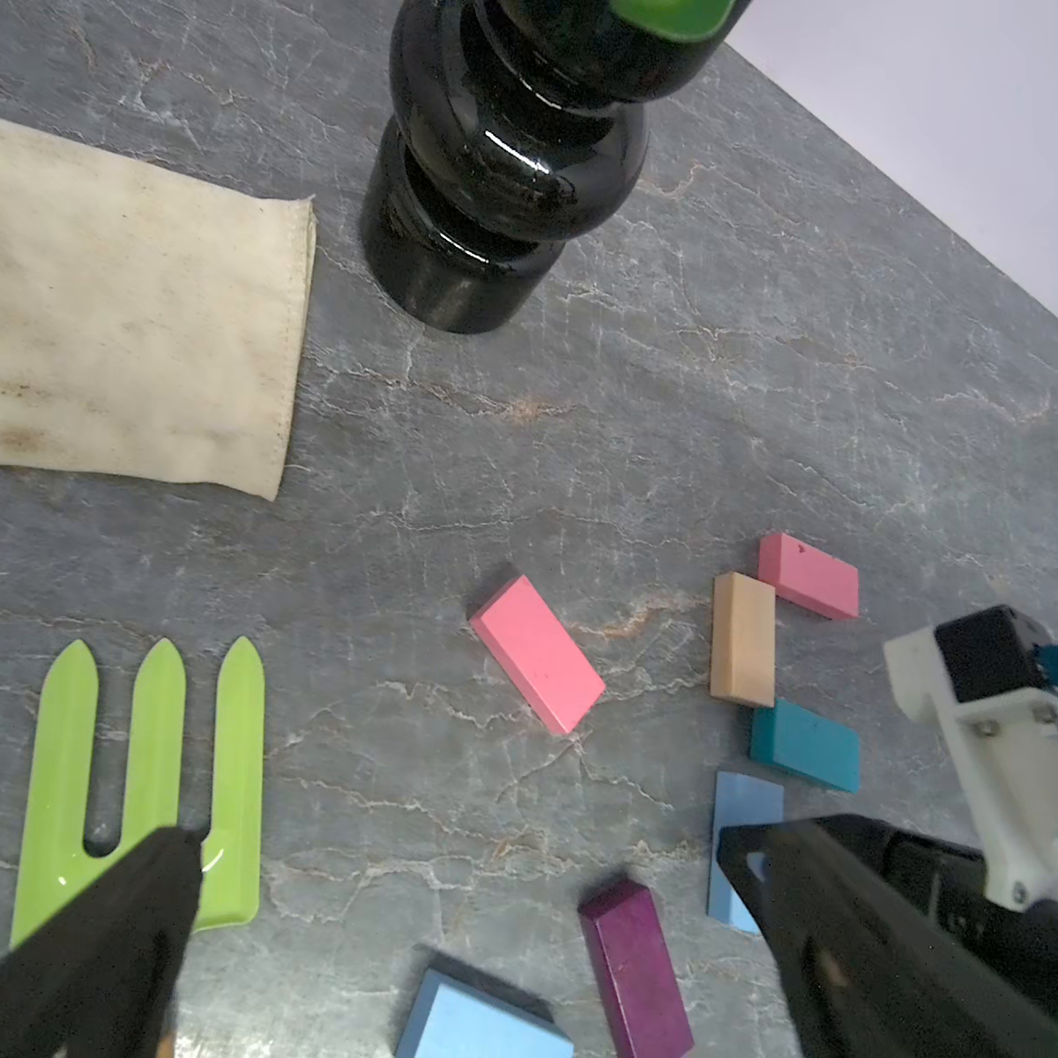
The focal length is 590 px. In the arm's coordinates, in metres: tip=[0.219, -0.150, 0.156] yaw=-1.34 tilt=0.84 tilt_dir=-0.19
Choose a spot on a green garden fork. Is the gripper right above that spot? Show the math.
Green garden fork: at (155, 780)
Going straight down, the gripper lands at: (306, 770)
Error right in the image ≈ -0.050 m
Error up in the image ≈ 0.000 m
Image right, in the arm's axes = (cos(yaw), sin(yaw)) = (cos(-1.34), sin(-1.34)) = (0.229, -0.973)
Image up, in the arm's axes = (-sin(yaw), cos(yaw)) = (0.973, 0.229)
Move = error right × image right + error up × image up = -0.050 × (0.229, -0.973) + 0.000 × (0.973, 0.229) = (-0.011, 0.049) m
Target = tip + move = (0.219, -0.150) + (-0.011, 0.049) = (0.208, -0.101) m
Length of the move = √((-0.011)² + 0.049²) = 0.050 m
Lined up (within 0.02 m)? 0.050 ≥ 0.02, so no
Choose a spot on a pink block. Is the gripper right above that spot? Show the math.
Pink block: at (810, 575)
Going straight down, the gripper lands at: (306, 770)
Error right in the image ≈ 0.264 m
Error up in the image ≈ 0.085 m
Image right, in the arm's axes = (cos(yaw), sin(yaw)) = (cos(-1.34), sin(-1.34)) = (0.229, -0.973)
Image up, in the arm's axes = (-sin(yaw), cos(yaw)) = (0.973, 0.229)
Move = error right × image right + error up × image up = 0.264 × (0.229, -0.973) + 0.085 × (0.973, 0.229) = (0.143, -0.237) m
Target = tip + move = (0.219, -0.150) + (0.143, -0.237) = (0.362, -0.387) m
Length of the move = √(0.143² + (-0.237)²) = 0.277 m
Lined up (within 0.02 m)? 0.277 ≥ 0.02, so no
